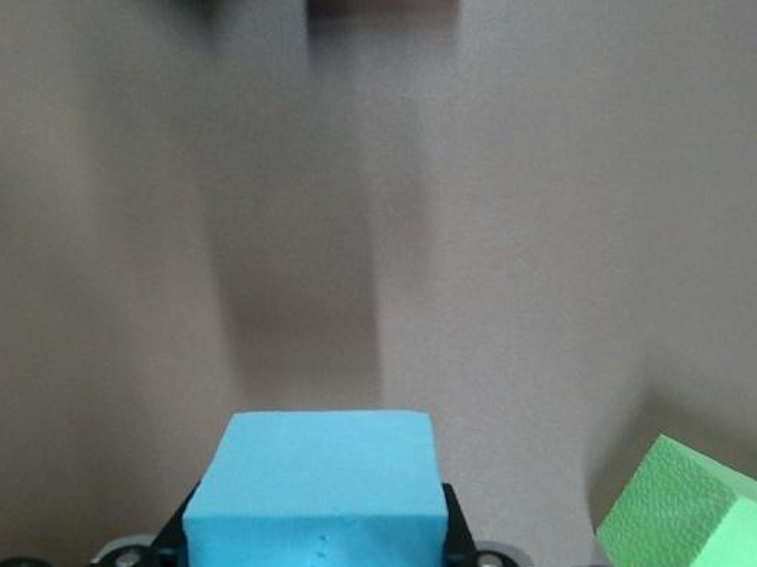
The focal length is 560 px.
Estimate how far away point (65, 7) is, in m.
0.245
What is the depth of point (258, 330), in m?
0.265
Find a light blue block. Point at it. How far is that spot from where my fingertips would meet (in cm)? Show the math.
Where the fingertips would meet: at (325, 527), depth: about 16.4 cm
Light blue block: at (316, 515), depth: about 11.9 cm
Forward = object depth - fingertip depth = 11.9 - 16.4 = -4.5 cm
Right of the fingertips: about 0.1 cm
Down from the fingertips: about -2.0 cm
Total distance = sqrt(forward^2 + right^2 + down^2) = sqrt((-4.5)^2 + 0.1^2 + (-2.0)^2) = 4.9 cm
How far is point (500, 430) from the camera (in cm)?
26.9
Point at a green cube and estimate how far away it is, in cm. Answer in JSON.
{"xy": [721, 548], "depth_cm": 21.1}
